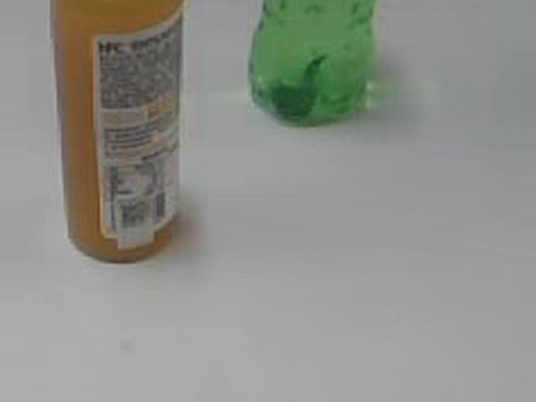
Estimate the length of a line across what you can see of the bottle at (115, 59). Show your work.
Actual span: about 4.9 cm
Edges: (55, 59), (180, 59)
Span in pixels = 180 - 55 = 125 px
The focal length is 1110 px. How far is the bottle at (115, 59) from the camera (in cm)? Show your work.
Depth = focal length * actual span / span in pixels = 1110 * 4.9 / 125 = 43.5 cm
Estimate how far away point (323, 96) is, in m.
0.565
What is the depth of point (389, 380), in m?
0.455
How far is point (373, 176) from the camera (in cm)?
54.7
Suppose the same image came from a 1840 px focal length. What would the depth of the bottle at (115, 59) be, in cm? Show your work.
Depth = focal length * actual span / span in pixels = 1840 * 4.9 / 125 = 72.1 cm
